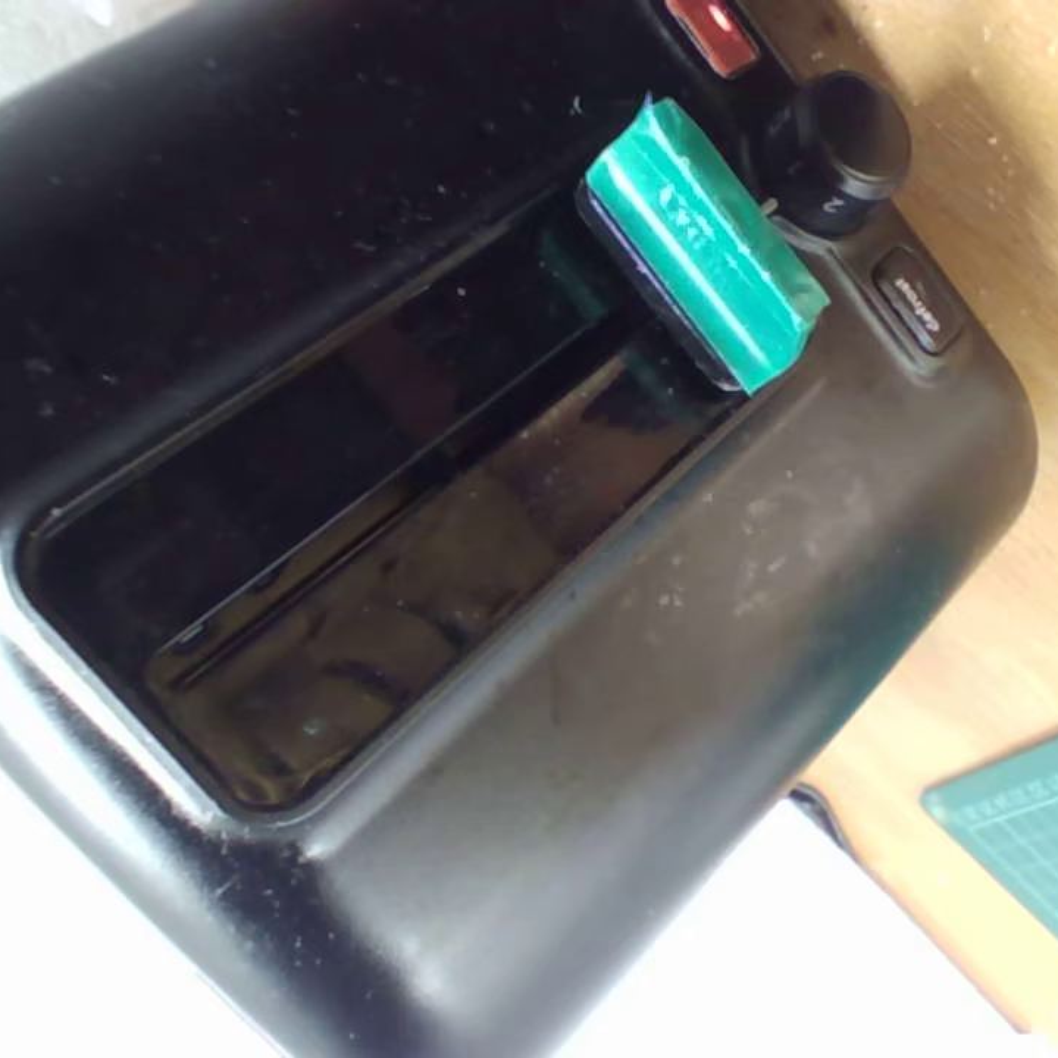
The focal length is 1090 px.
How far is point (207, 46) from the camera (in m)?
0.203
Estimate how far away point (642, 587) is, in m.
0.209
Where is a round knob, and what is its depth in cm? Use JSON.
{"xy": [836, 152], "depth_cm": 23.4}
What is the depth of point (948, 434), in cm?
25.6
